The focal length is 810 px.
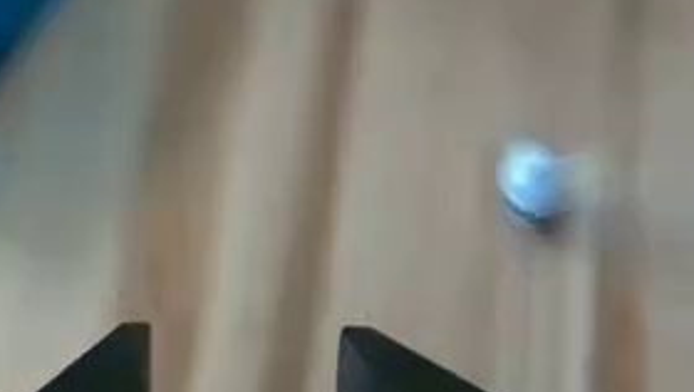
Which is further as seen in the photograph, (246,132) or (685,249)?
(246,132)

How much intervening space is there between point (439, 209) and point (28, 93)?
19.5 centimetres

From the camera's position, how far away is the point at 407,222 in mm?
307

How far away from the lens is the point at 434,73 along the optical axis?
0.325 metres

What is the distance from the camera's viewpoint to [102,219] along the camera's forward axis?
0.328 m

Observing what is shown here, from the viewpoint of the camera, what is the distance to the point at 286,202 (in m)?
0.317

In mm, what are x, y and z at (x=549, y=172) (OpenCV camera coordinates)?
(59, -7, 259)

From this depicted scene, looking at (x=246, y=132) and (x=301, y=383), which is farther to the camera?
(x=246, y=132)

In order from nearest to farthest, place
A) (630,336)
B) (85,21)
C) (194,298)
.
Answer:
(630,336) < (194,298) < (85,21)

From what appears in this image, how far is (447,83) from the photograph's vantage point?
0.322 m

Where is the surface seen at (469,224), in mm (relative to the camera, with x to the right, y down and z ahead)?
(42, 11, 303)

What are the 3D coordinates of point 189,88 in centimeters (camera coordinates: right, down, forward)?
(-6.8, -4.7, 34.2)

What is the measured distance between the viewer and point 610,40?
31.7cm

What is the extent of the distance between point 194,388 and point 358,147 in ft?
0.367

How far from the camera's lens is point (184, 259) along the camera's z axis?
31.6 cm

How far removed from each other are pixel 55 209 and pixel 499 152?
0.598ft

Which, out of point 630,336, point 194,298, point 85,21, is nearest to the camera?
point 630,336

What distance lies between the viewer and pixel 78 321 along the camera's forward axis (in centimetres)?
31.5

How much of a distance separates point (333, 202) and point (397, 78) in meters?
0.056

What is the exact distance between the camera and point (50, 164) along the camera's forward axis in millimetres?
342

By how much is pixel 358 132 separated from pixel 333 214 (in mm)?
34

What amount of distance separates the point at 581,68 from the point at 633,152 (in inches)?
1.45
